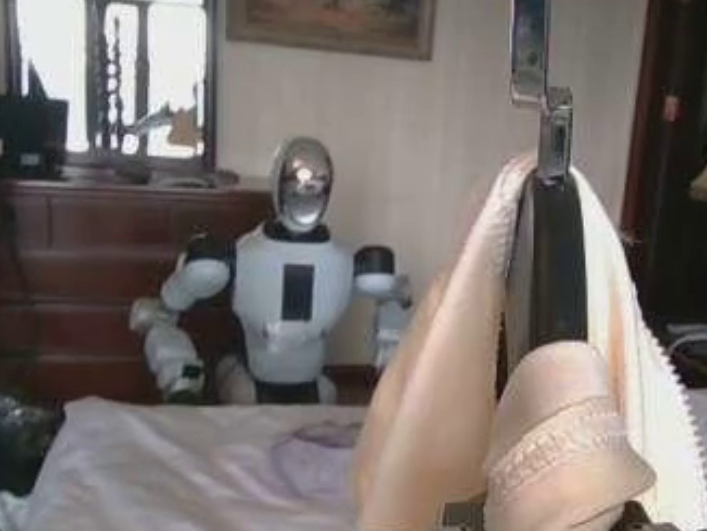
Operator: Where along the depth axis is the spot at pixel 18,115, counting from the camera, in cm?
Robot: about 294.0 centimetres
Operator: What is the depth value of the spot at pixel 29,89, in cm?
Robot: about 328.1 centimetres
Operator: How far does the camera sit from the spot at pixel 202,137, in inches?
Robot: about 134.6 inches
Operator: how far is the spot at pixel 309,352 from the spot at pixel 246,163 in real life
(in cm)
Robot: about 152.7 centimetres
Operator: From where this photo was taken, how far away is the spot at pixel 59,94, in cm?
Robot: about 329.5 centimetres
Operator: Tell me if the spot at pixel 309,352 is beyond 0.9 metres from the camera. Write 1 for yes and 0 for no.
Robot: 1
